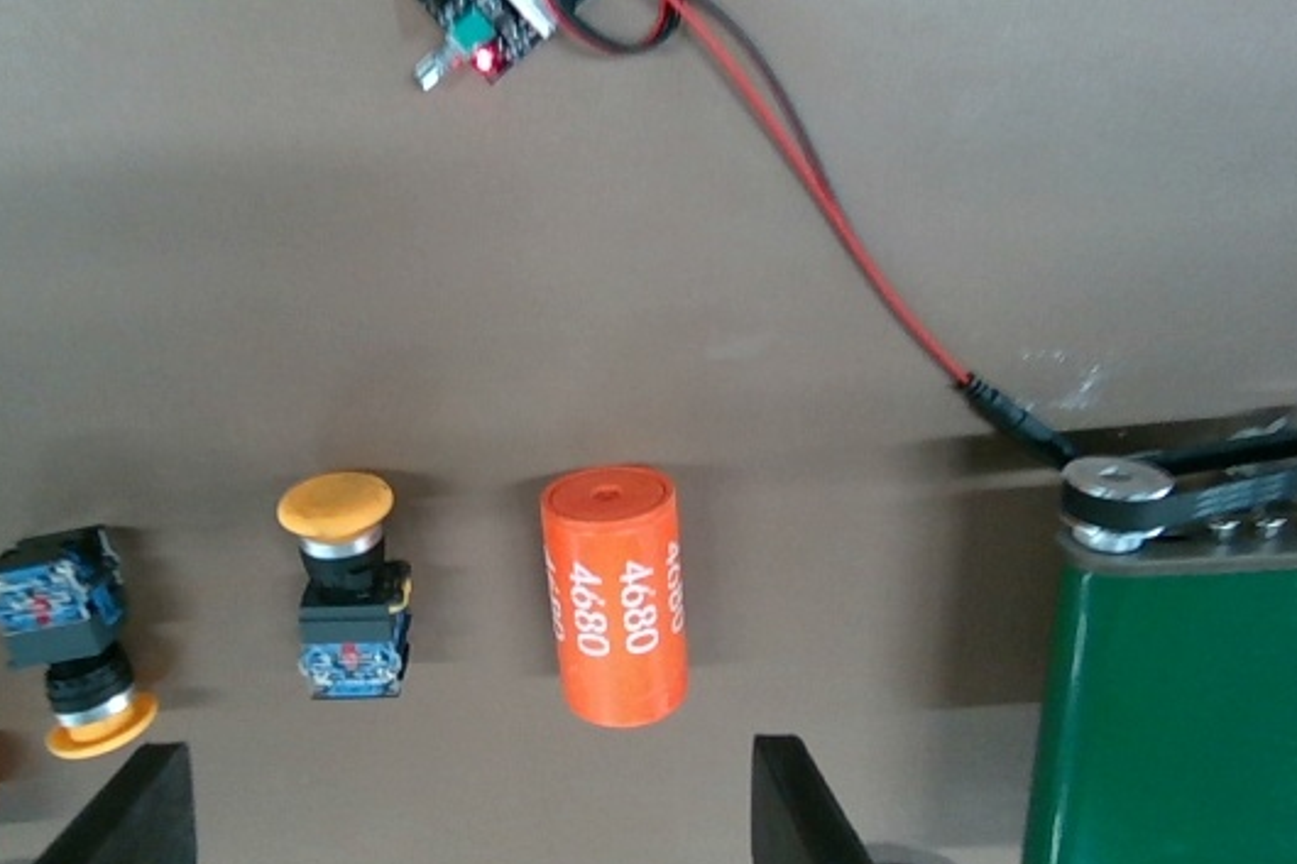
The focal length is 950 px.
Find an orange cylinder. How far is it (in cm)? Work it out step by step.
Location: (617, 598)
Endpoints: (607, 465), (623, 727)
Apparent size = √((623 - 607)² + (727 - 465)²) = 262 px
Actual size ≈ 9.1 cm
Distance from the camera = focal length · actual size / apparent size = 950 · 9.1 / 262 = 33.0 cm
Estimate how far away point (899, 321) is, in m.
0.325
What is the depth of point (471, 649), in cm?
37.0
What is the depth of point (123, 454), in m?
0.342
